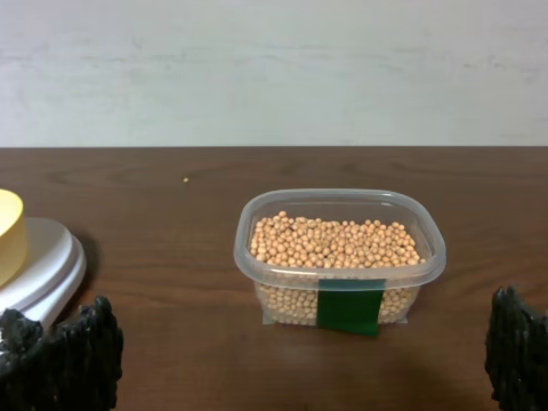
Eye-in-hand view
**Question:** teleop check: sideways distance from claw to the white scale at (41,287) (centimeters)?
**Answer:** 20.1 cm to the left

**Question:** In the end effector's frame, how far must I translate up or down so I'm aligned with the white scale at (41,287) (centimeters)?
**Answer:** 10.9 cm down

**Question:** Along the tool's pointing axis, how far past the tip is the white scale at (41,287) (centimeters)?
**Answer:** 16.3 cm

